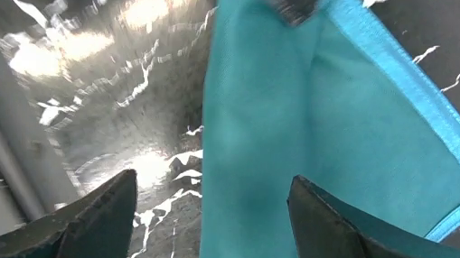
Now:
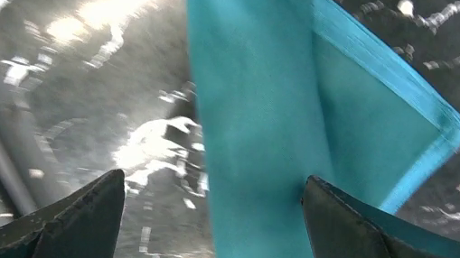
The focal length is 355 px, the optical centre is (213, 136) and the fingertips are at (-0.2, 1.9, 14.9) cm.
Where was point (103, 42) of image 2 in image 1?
[132, 84]
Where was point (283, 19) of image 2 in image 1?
[288, 59]
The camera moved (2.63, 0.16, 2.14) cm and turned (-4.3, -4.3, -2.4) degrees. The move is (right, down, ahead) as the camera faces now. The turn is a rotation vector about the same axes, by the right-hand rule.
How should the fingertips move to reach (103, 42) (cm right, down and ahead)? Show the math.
In image 1: (132, 84)
Lens distortion: small
Without the rotation = (132, 84) rotated by (4.3, 4.3, 2.4) degrees = (161, 55)
Shift in x = 161 - 103 = 58 px
Pixels from centre = 161 - 213 = -52 px
Depth = (focal length * move right - pixels from centre * move ahead) / shift = (355 * 2.63 - (-52) * 2.14) / 58 = (933.65 - (-111.28)) / 58 = 1044.93 / 58 = 18.0 cm
Right of the camera = (x - centre x) * depth / focal length = (103 - 213) * 18.0 / 355 = -5.6 cm
Down from the camera = (y - centre y) * depth / focal length = (42 - 136) * 18.0 / 355 = -4.8 cm
From the fingertips = (right, down, depth) - fingertips = (-5.6, -4.8, 18.0) - (-0.2, 1.9, 14.9) = (-5.4, -6.7, 3.1) cm
Is that point where the fingertips would close? no
